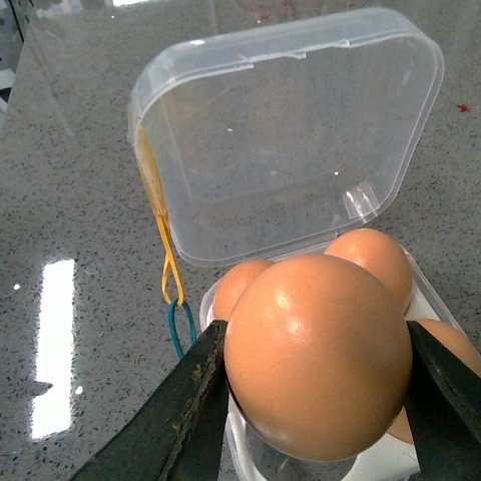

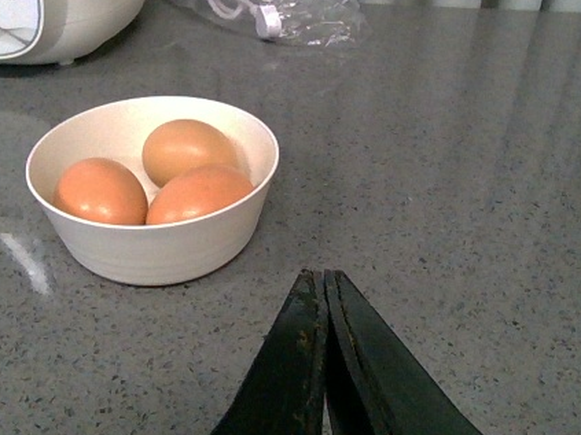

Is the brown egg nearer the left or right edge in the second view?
Left.
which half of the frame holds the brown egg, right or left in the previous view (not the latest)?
Right.
